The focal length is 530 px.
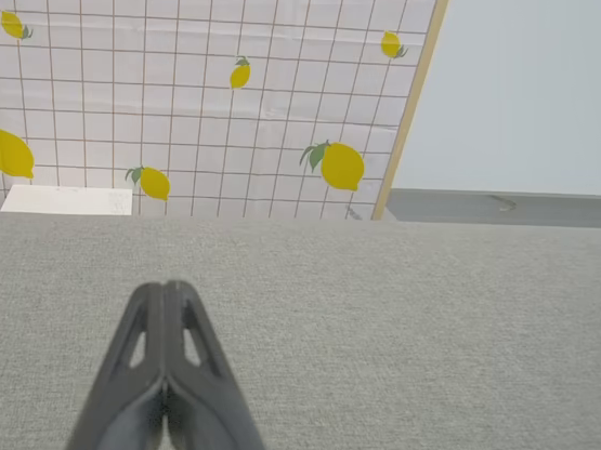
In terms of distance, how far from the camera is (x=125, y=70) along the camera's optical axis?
82.3cm

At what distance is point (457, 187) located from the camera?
133.7 centimetres

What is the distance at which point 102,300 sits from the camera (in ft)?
1.036

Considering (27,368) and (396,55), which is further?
(396,55)

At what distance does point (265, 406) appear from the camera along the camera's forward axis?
0.273m

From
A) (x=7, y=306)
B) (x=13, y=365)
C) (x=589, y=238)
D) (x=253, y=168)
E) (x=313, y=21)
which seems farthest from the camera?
(x=253, y=168)

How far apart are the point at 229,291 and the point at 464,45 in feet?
3.177

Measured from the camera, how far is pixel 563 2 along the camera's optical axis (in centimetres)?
117.9

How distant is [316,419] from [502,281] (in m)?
0.213

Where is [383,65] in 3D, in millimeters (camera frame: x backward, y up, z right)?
(-940, 258, 126)

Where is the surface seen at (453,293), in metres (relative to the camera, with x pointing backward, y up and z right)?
(-0.402, -0.048, 0.101)

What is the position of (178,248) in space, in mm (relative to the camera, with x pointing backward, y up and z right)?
(-395, -16, -91)

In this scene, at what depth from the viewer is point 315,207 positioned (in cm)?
104.4

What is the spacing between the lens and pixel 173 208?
3.123 ft

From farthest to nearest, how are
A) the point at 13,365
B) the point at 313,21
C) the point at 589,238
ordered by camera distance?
the point at 313,21, the point at 589,238, the point at 13,365

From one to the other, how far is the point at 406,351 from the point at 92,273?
20.4 centimetres

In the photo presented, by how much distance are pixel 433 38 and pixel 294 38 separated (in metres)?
0.222

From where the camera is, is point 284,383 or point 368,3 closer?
point 284,383

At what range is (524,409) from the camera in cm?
31.2

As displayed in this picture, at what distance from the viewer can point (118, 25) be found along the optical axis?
788 millimetres

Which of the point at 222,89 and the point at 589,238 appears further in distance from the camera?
the point at 222,89

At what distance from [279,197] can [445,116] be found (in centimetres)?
42.8

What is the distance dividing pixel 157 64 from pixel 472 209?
85.3 centimetres
